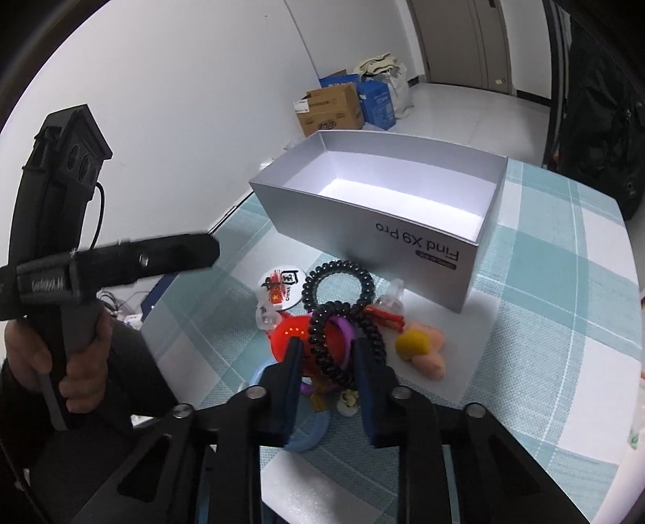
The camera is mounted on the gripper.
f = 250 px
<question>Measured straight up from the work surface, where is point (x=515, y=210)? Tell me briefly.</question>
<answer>Its height is 0.0 inches.</answer>
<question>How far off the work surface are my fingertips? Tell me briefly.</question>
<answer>I'd estimate 0.9 inches.</answer>
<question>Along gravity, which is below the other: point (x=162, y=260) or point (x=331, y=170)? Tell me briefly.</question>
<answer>It's point (x=331, y=170).</answer>
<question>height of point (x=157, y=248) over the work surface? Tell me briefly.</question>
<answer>It's 4.1 inches up.</answer>
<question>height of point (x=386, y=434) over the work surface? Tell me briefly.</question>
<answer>It's 2.6 inches up.</answer>
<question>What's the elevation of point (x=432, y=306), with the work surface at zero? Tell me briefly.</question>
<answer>It's 0.0 inches up.</answer>
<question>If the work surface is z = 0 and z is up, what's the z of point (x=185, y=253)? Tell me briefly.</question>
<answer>Its height is 3.6 inches.</answer>
